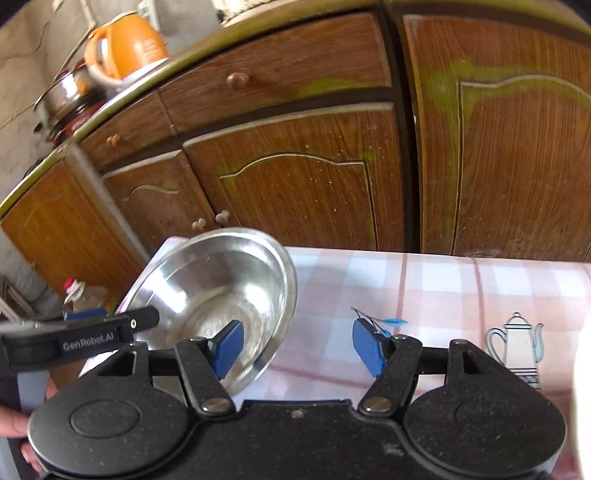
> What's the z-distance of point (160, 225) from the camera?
25.3 inches
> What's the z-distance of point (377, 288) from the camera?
8.6 inches
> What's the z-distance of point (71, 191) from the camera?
22.5 inches
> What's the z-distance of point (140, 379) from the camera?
2.4 inches
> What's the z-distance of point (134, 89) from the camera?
14.5 inches
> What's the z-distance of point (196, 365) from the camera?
2.9 inches
